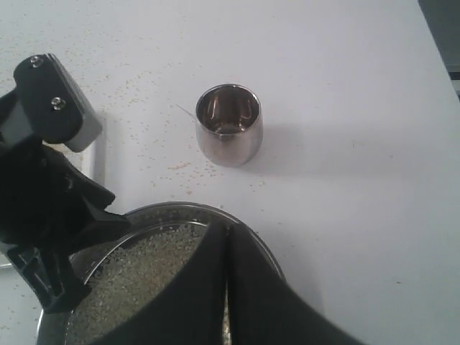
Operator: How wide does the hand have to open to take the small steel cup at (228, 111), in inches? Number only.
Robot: 2.6
